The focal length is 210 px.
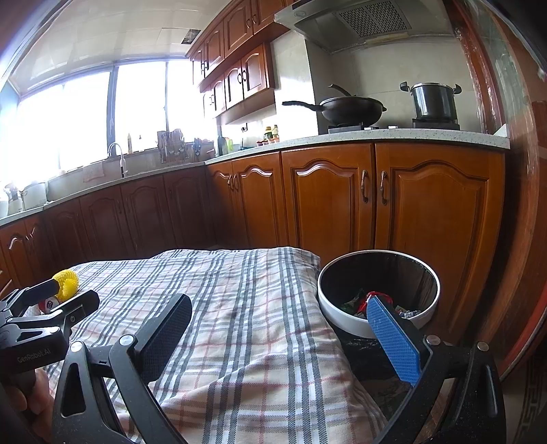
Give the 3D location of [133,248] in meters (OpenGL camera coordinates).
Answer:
(-1.080, -0.102, -1.304)

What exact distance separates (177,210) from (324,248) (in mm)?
1167

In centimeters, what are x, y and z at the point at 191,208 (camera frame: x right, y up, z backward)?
(-67.8, 20.7, -155.9)

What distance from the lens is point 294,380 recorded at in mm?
169

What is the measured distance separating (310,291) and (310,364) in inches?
5.10

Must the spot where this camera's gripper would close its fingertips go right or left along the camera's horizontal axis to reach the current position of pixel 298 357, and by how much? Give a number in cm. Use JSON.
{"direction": "right", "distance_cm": 2.1}

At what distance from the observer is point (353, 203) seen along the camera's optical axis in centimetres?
72.3

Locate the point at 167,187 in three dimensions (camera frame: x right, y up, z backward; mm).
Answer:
(-829, 357, -1403)

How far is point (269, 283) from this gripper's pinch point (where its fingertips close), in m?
0.228

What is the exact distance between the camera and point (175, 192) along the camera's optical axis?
145.1cm

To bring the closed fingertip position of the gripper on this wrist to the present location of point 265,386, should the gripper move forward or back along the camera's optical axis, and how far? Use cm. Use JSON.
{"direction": "forward", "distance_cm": 3.7}

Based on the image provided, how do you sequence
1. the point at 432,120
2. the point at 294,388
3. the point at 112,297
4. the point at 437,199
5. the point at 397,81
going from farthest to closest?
the point at 397,81 → the point at 432,120 → the point at 437,199 → the point at 112,297 → the point at 294,388

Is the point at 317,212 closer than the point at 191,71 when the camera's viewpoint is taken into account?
Yes

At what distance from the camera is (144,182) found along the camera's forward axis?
4.198 feet

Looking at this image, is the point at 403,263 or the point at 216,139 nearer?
the point at 403,263

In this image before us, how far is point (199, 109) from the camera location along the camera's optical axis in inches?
76.27

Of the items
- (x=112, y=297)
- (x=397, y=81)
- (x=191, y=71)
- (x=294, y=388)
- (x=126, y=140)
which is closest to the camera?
(x=294, y=388)

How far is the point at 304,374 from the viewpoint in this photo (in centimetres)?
17.4

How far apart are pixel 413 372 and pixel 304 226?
901 millimetres

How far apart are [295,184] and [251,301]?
2.244 feet

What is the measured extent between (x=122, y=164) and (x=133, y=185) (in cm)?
45.2

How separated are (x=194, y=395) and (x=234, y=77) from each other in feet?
6.344

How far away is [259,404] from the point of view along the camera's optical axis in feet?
0.487

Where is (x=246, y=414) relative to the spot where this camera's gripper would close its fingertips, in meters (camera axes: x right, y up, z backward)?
(-0.029, -0.125, -0.007)

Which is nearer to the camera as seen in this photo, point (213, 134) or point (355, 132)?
point (355, 132)

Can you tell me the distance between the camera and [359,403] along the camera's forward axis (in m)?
0.140

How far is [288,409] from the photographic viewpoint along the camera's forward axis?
140mm
